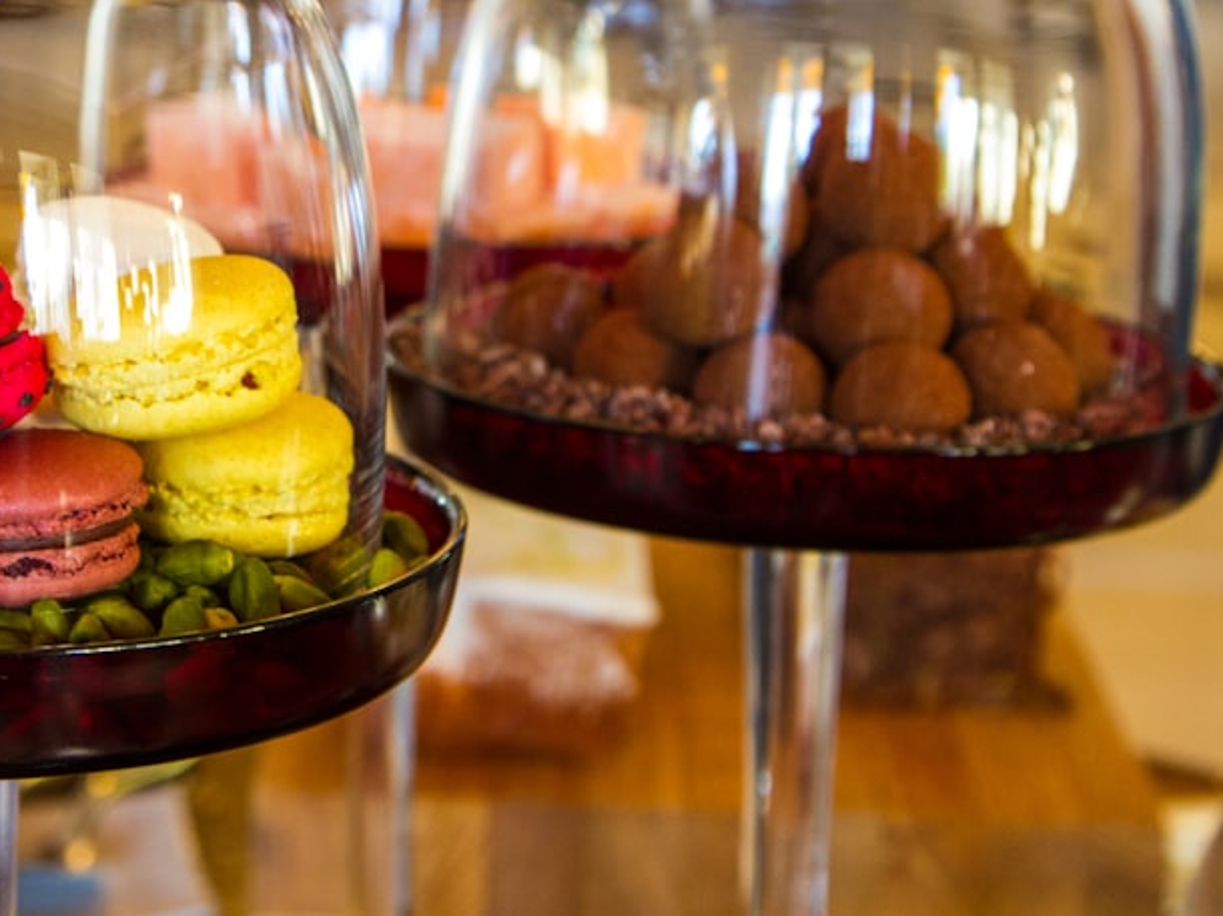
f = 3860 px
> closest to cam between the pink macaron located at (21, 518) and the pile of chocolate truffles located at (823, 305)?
the pink macaron
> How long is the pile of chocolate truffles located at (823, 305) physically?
5.4 inches
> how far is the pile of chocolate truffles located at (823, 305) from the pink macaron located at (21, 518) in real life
10.1 inches
